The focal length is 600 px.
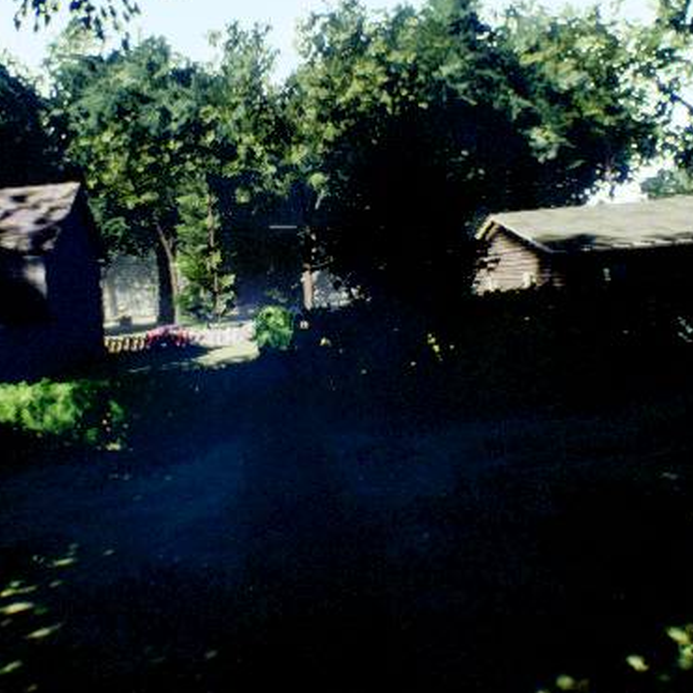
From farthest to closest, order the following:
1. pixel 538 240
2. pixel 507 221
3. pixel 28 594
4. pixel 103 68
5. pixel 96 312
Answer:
pixel 103 68
pixel 96 312
pixel 507 221
pixel 538 240
pixel 28 594

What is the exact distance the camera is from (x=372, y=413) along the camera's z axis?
717 inches

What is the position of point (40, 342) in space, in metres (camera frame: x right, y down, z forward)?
(-15.10, -0.16, 28.11)

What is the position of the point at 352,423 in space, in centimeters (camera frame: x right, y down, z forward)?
(8, 202, 1721)

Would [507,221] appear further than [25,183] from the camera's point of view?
No

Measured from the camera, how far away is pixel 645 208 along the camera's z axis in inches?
1242

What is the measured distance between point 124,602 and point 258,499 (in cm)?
319

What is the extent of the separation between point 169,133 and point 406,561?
69.7 meters

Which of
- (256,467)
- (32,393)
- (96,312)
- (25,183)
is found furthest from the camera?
(25,183)

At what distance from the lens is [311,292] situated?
43.0m

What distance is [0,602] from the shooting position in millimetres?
8125

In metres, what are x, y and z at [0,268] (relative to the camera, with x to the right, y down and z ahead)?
(-17.84, -3.98, 28.66)

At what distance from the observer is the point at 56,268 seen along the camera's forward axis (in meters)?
30.7

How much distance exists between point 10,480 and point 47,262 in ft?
62.9

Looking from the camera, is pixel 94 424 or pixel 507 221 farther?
pixel 507 221

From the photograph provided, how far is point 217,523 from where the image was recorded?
10498 millimetres

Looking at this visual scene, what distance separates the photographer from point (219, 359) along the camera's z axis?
35.6 meters

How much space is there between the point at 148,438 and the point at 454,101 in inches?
2294

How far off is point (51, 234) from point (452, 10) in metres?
52.7

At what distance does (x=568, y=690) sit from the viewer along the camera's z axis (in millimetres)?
6217

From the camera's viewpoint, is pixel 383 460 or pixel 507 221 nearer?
pixel 383 460

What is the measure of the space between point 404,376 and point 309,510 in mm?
11050

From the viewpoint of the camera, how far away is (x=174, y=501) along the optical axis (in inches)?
460
